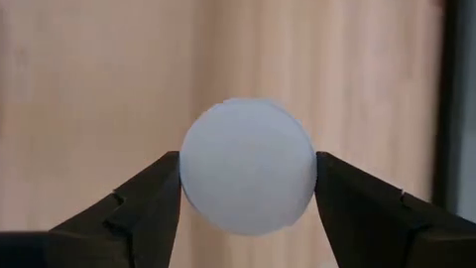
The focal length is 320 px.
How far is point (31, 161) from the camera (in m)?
0.183
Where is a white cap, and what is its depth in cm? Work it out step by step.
Location: (247, 165)
Endpoints: (248, 98), (248, 235)
Apparent size = 235 - 98 = 137 px
Actual size ~ 4.4 cm
Depth = focal length * actual size / apparent size = 320 * 4.4 / 137 = 10.3 cm
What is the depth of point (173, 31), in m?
0.213
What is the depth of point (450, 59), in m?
0.332
